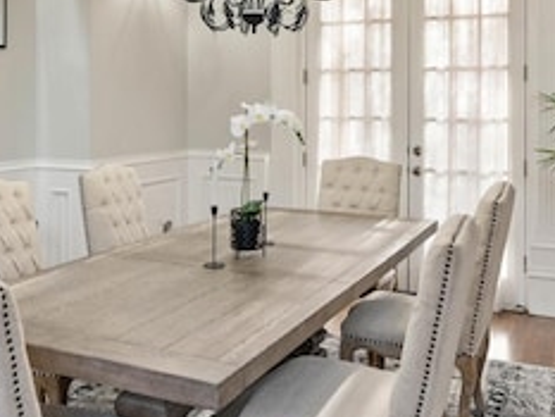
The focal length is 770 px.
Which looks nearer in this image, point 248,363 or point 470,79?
point 248,363

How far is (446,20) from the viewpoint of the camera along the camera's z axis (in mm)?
5108

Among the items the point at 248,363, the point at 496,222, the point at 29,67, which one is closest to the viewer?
the point at 248,363

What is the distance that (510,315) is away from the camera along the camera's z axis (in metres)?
5.05

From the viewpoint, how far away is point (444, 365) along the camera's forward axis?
2151 millimetres

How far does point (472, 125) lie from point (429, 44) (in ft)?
1.98

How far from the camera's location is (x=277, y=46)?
5.45 m

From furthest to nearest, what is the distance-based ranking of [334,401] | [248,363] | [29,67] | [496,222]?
[29,67]
[496,222]
[334,401]
[248,363]

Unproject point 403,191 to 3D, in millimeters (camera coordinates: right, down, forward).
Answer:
(822, -130, 5267)

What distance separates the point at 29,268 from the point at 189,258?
0.68 meters

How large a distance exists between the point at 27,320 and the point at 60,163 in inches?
116

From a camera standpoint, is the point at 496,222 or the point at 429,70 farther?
the point at 429,70

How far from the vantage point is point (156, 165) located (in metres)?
5.55

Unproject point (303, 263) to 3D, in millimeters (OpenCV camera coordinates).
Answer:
(86, 193, 2907)

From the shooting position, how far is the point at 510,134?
5025 mm

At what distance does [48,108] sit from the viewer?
16.1 ft

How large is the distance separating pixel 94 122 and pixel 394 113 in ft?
6.63

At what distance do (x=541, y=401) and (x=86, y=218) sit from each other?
2.16m

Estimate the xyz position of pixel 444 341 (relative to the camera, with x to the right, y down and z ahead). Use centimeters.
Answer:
(42, 33, 208)

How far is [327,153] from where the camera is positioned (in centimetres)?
554

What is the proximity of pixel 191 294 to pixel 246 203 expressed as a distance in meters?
0.73

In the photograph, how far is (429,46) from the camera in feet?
16.9

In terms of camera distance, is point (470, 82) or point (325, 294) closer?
point (325, 294)
